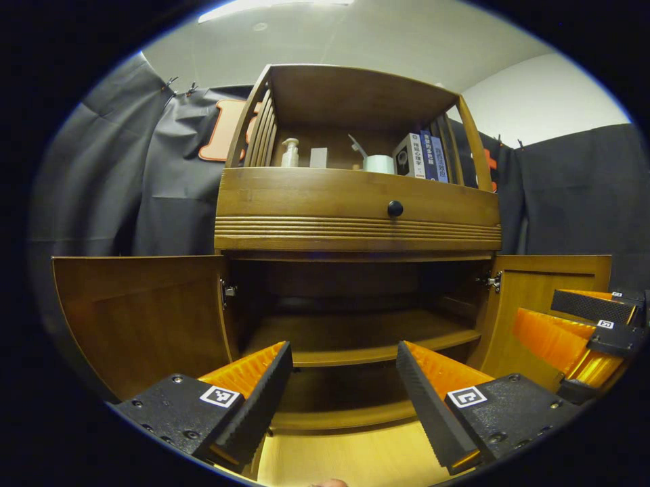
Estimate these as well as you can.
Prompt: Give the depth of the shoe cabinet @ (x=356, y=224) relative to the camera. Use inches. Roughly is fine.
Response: About 13 in

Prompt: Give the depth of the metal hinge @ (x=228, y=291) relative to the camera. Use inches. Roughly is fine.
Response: About 13 in

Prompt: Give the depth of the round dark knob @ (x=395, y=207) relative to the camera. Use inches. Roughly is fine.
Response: About 12 in

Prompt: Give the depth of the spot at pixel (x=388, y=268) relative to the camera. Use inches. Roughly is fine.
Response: About 28 in

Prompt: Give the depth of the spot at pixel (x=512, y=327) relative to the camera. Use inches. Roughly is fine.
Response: About 11 in

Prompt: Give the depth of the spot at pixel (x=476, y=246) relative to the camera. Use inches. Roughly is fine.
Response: About 13 in

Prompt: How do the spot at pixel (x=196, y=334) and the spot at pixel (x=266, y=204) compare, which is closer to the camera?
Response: The spot at pixel (x=196, y=334)

